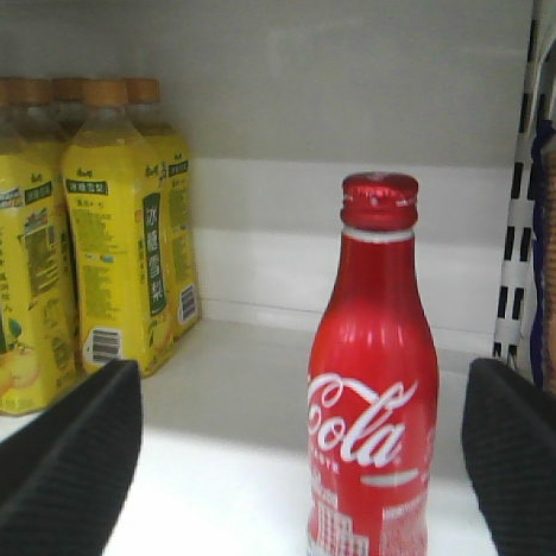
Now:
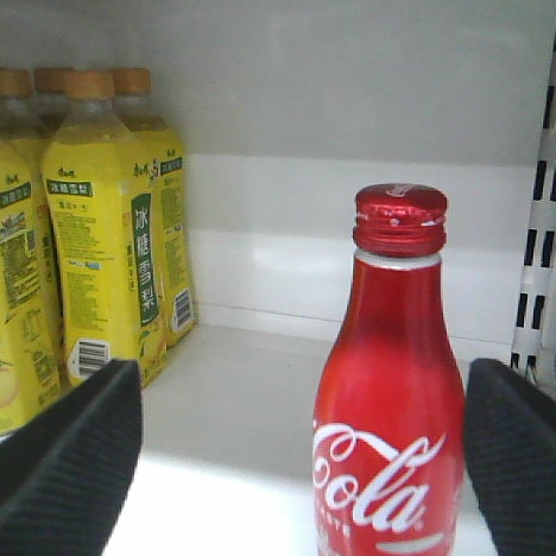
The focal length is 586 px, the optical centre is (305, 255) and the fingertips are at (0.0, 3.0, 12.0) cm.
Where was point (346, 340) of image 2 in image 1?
[334, 304]
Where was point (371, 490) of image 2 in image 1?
[355, 429]
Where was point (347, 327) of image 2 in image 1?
[335, 293]
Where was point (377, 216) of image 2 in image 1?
[359, 197]
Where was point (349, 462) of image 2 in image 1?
[338, 407]
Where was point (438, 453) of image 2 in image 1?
[412, 398]
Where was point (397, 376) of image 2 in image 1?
[377, 332]
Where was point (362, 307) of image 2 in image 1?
[348, 275]
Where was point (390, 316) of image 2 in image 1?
[370, 282]
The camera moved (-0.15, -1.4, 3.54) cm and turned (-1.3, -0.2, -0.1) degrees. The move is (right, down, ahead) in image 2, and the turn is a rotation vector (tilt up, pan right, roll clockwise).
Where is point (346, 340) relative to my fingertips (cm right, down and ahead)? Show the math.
In image 1: (334, 304)
Lens distortion: small
Corrected for the turn = (334, 304) rotated by (1.3, 0.2, 0.1) degrees = (336, 291)
Disparity in y = 291 - 340 = -49 px
Pixels from centre = 291 - 255 = 36 px
Depth = (focal length * move down - pixels from centre * move ahead) / disparity = (586 * (-1.4) - 36 * 3.54) / (-49) = (-820.4 - 127.44) / (-49) = -947.84 / (-49) = 19.3 cm
Right of the camera = (x - centre x) * depth / focal length = (346 - 305) * 19.3 / 586 = 1.4 cm
Down from the camera = (y - centre y) * depth / focal length = (340 - 255) * 19.3 / 586 = 2.8 cm
Offset = (right, down, depth) - fingertips = (1.4, 2.8, 19.3) - (0.0, 3.0, 12.0) = (1.4, -0.2, 7.3) cm
Between the fingers? no
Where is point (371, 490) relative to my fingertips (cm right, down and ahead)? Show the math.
In image 1: (355, 429)
Lens distortion: small
Corrected for the turn = (355, 429) rotated by (1.3, 0.2, 0.1) degrees = (356, 415)
Disparity in y = 415 - 490 = -75 px
Pixels from centre = 415 - 255 = 160 px
Depth = (focal length * move down - pixels from centre * move ahead) / disparity = (586 * (-1.4) - 160 * 3.54) / (-75) = (-820.4 - 566.4) / (-75) = -1386.8 / (-75) = 18.5 cm
Right of the camera = (x - centre x) * depth / focal length = (371 - 305) * 18.5 / 586 = 2.1 cm
Down from the camera = (y - centre y) * depth / focal length = (490 - 255) * 18.5 / 586 = 7.4 cm
Offset = (right, down, depth) - fingertips = (2.1, 7.4, 18.5) - (0.0, 3.0, 12.0) = (2.1, 4.4, 6.5) cm
Between the fingers? no
